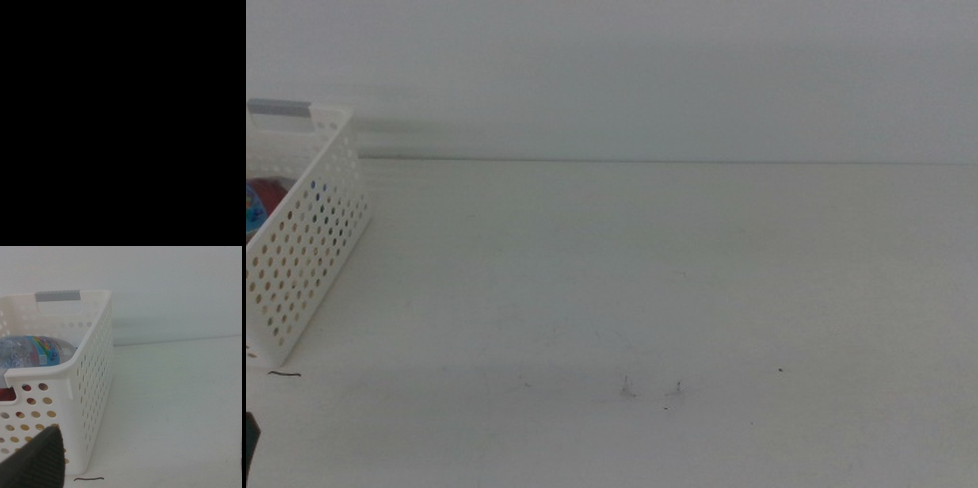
Between the spot at pixel (119, 425) and the dustbin at (88, 367), which is further from where the shot was taken? Comparing the dustbin at (88, 367) with the spot at pixel (119, 425), the object at greater depth is the spot at pixel (119, 425).
Which one is closer to the lens, the spot at pixel (222, 267) or the spot at pixel (66, 447), in this image? Of the spot at pixel (66, 447) and the spot at pixel (222, 267), the one nearer the lens is the spot at pixel (66, 447).
Please identify which of the spot at pixel (74, 333) and the spot at pixel (82, 392) is nearest the camera. Between the spot at pixel (74, 333) and the spot at pixel (82, 392), the lens is nearest to the spot at pixel (82, 392).
Report the point-to-point distance between the spot at pixel (82, 392) and the dustbin at (88, 367). The straight-line distance between the spot at pixel (82, 392) and the dustbin at (88, 367) is 31 mm.
Estimate the distance from the camera to the spot at pixel (171, 279). From the viewpoint of this photo, the spot at pixel (171, 279) is 574 mm away.
Where along the depth axis is the spot at pixel (190, 305), counting from the camera? As far as I can tell, the spot at pixel (190, 305) is 599 mm from the camera.
Can you estimate how far the spot at pixel (119, 425) is from the spot at pixel (171, 279)? Going straight from the spot at pixel (171, 279) to the spot at pixel (119, 425) covers 308 mm.
